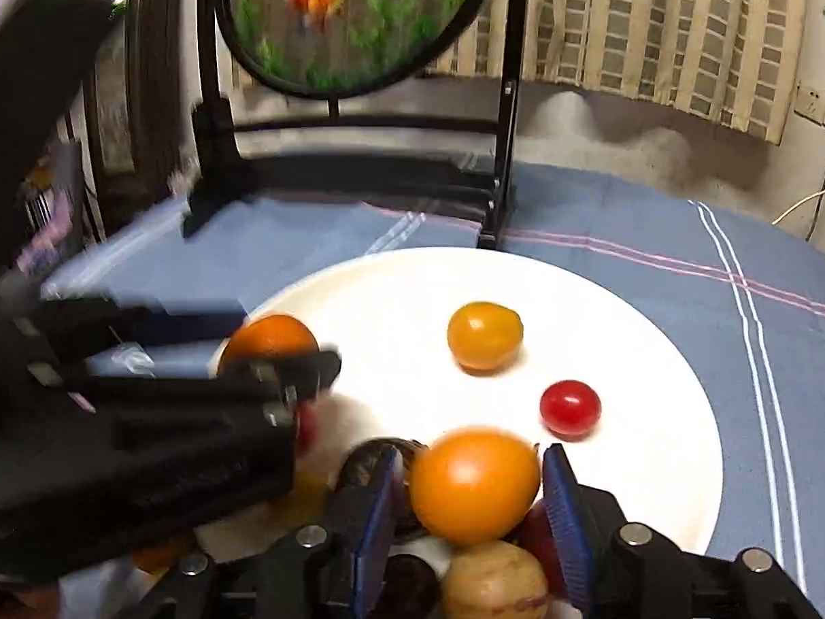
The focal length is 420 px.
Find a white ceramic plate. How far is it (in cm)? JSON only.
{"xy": [384, 309], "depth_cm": 26.0}
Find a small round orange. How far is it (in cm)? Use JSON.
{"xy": [482, 331], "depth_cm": 21.7}
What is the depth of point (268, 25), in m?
0.282
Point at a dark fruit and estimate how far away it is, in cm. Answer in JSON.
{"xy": [411, 586], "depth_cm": 12.0}
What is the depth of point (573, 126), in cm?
85.6
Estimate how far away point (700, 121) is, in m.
0.742
